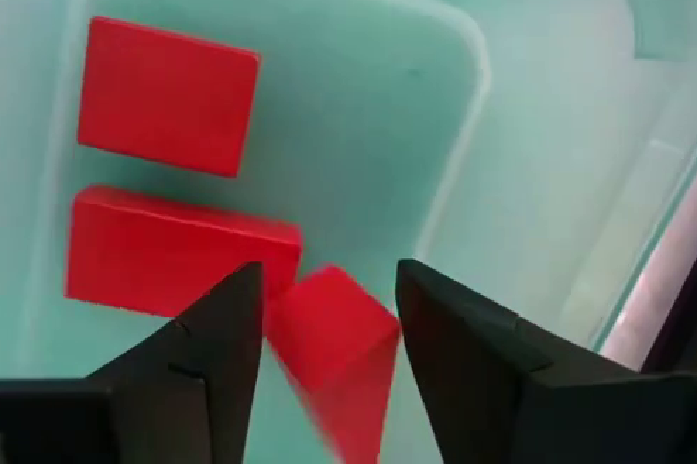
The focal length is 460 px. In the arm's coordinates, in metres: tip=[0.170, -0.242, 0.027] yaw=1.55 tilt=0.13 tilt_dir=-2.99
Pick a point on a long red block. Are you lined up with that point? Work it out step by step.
Long red block: pixel (333, 330)
Spot straight below the gripper: (341, 277)
Error right in the picture ≈ -0.002 m
Error up in the picture ≈ -0.008 m
Picture right, in the arm's axes = (cos(yaw), sin(yaw)) = (cos(1.55), sin(1.55)) = (0.021, 1.000)
Picture up, in the arm's axes = (-sin(yaw), cos(yaw)) = (-1.000, 0.021)
Move = error right × picture right + error up × picture up = -0.002 × (0.021, 1.000) + (-0.008) × (-1.000, 0.021) = (0.008, -0.002) m
Target = tip + move = (0.170, -0.242) + (0.008, -0.002) = (0.178, -0.244) m
Length of the move = √(0.008² + (-0.002)²) = 0.008 m
Lined up (within 0.02 m)? 0.008 < 0.02, so yes
